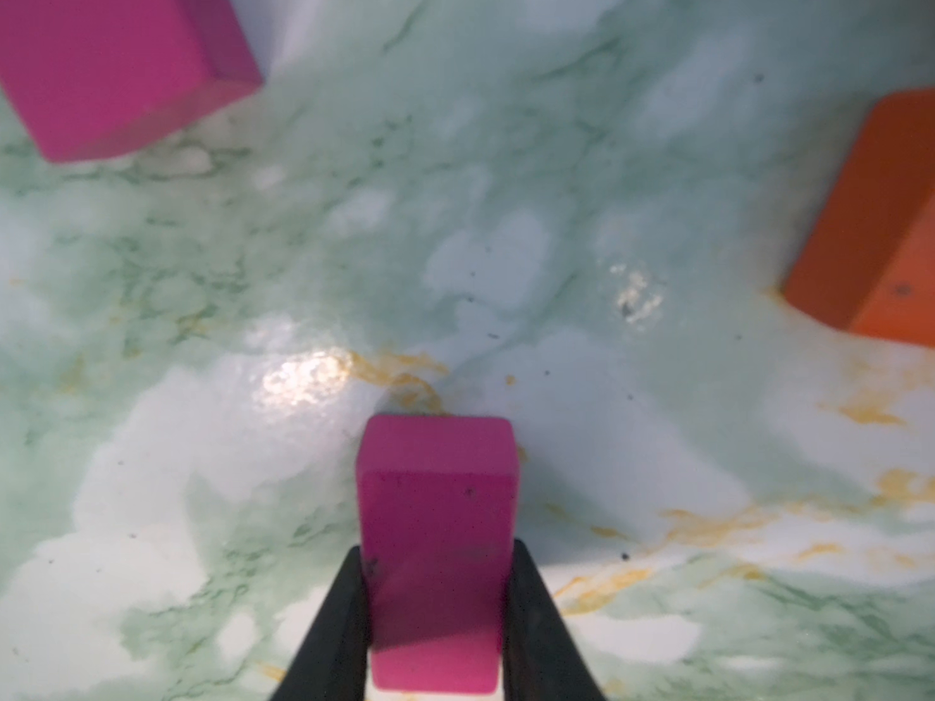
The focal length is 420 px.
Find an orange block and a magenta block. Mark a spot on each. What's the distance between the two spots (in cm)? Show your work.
Orange block: pixel (897, 270), depth ≈ 5.7 cm
Magenta block: pixel (438, 468), depth ≈ 7.4 cm
Difference in the image plane ≈ 6.8 cm
Depth difference = 7.4 − 5.7 = 1.7 cm
Distance = √(difference in the image plane² + depth difference²) = √(6.8² + 1.7²) = 7.0 cm
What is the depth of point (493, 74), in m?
0.064
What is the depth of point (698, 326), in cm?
7.6
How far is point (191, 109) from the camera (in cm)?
6.2
